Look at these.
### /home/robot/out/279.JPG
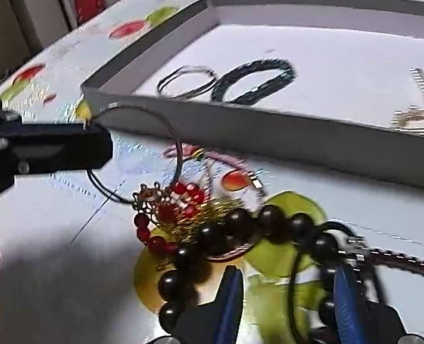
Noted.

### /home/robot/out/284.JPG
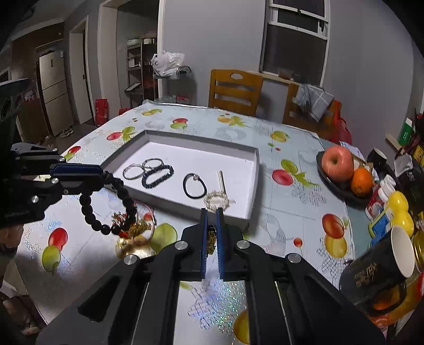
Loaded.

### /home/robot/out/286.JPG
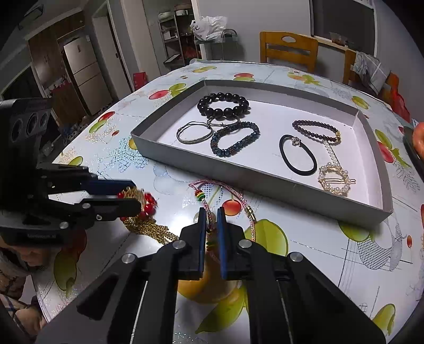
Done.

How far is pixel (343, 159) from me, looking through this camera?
Roughly 0.153 m

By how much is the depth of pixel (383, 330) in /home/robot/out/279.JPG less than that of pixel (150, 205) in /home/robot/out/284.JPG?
0.179 m

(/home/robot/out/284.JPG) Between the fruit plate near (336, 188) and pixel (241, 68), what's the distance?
Roughly 1.188 m

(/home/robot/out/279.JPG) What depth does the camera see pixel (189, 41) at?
Roughly 0.359 m

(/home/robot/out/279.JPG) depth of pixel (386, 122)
Roughly 0.205 m

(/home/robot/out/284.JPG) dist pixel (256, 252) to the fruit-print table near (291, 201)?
Roughly 0.250 m

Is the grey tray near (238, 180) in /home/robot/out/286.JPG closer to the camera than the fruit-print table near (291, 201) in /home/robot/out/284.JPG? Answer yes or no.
Yes

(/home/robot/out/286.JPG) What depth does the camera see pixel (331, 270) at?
Roughly 0.087 m

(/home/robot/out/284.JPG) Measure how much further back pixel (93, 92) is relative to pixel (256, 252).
Roughly 1.773 m

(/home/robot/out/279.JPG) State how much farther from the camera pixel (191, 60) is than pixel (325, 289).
Roughly 0.184 m

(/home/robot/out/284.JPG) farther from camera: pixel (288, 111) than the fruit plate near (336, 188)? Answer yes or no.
Yes

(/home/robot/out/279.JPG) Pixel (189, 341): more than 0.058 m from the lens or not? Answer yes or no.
Yes

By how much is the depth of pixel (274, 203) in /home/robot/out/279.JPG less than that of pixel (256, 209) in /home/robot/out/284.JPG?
0.082 m

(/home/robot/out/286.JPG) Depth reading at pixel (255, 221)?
Roughly 0.130 m

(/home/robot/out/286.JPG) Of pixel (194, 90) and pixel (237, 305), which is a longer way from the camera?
Pixel (194, 90)

